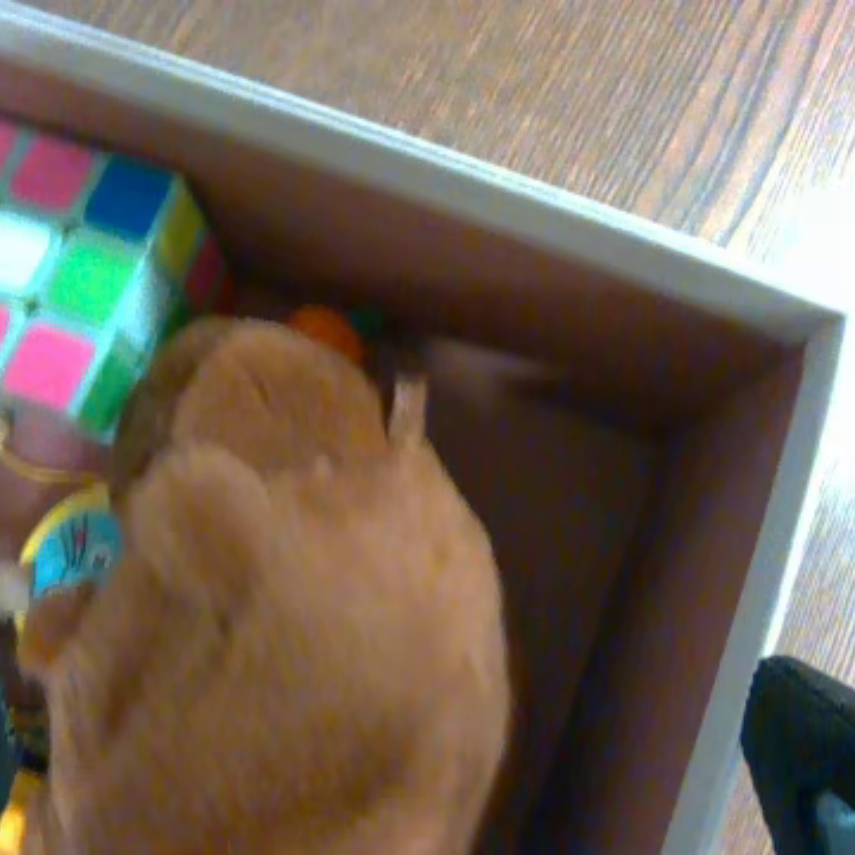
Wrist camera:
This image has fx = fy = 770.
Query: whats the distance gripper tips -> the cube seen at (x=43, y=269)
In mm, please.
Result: 113
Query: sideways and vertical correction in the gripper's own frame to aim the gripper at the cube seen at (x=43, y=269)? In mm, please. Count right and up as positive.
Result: (-69, 32)
